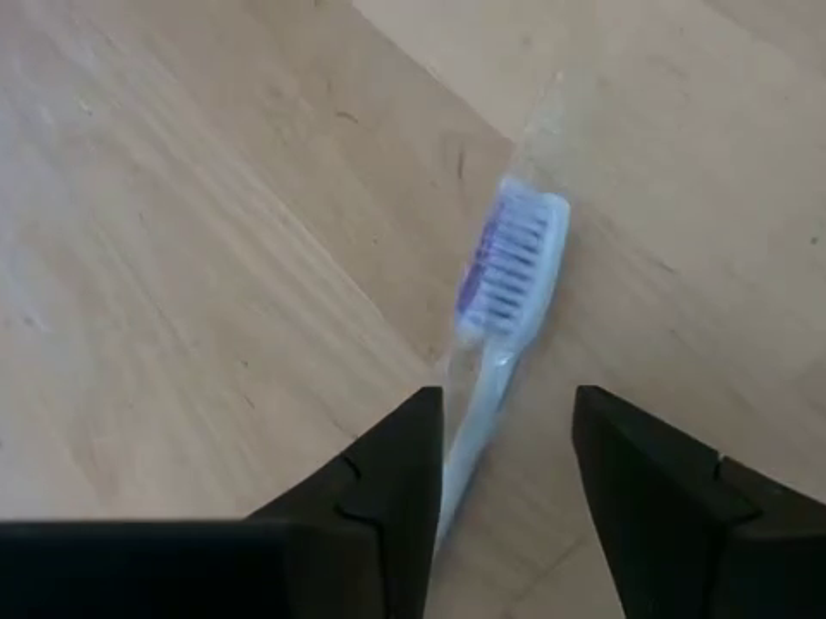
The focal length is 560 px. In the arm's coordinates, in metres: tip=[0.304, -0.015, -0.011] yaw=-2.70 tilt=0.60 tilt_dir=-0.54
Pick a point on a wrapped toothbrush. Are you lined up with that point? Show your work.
Wrapped toothbrush: pixel (496, 318)
Going straight down, the gripper lands at: (510, 406)
Offset right in the picture: about 0.000 m
Offset up in the picture: about 0.016 m
Picture right, in the arm's axes = (cos(yaw), sin(yaw)) = (cos(-2.70), sin(-2.70)) = (-0.904, -0.427)
Picture up, in the arm's axes = (-sin(yaw), cos(yaw)) = (0.427, -0.904)
Move = offset right * picture right + offset up * picture up = 0.000 * (-0.904, -0.427) + 0.016 * (0.427, -0.904) = (0.007, -0.014) m
Target = tip + move = (0.304, -0.015) + (0.007, -0.014) = (0.311, -0.029) m
Distance to move = sqrt(0.007^2 + (-0.014)^2) = 0.016 m
Lined up (within 0.02 m)? 0.016 < 0.02, so yes
